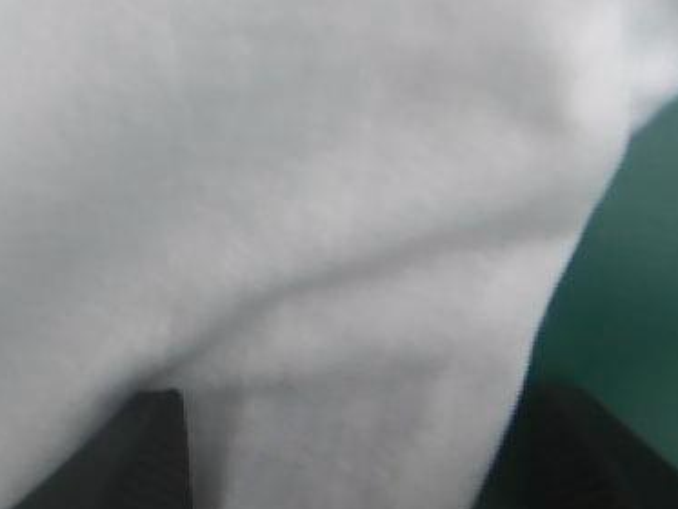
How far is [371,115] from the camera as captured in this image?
0.337ft

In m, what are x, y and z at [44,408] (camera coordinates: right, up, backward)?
(-0.036, -0.019, -0.112)

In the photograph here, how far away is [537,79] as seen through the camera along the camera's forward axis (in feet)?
0.326

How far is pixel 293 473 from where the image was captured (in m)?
0.114

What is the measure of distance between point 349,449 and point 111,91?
0.052m

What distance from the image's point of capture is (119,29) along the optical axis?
0.333 feet

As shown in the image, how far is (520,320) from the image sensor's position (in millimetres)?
107

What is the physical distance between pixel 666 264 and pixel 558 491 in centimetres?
3.0

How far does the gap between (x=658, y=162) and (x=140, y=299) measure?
2.47 inches

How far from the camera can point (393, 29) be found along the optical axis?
0.100m

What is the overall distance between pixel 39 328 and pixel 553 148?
0.212 ft

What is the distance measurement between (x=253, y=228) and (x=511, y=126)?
32mm

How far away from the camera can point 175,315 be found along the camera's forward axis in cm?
10.9

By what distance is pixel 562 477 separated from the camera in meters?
0.106

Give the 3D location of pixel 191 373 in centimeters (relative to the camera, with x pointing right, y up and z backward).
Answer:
(-1.8, -1.5, -11.2)

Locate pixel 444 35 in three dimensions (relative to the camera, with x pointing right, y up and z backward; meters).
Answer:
(0.012, 0.025, -0.100)

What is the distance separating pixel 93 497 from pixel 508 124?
0.059 metres

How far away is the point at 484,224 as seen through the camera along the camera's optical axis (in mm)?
104
